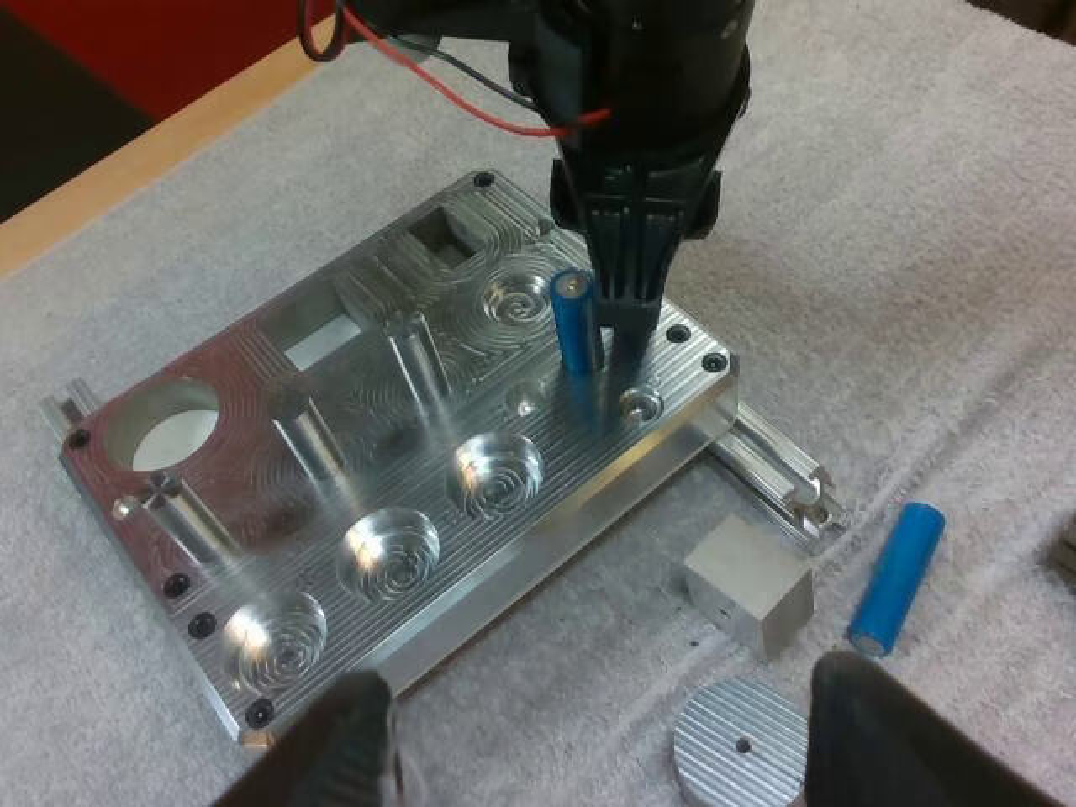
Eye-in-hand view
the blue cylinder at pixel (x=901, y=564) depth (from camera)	16.2 in
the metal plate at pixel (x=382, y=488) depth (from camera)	16.3 in
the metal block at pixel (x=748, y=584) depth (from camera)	15.3 in
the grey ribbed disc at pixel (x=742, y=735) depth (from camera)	14.5 in
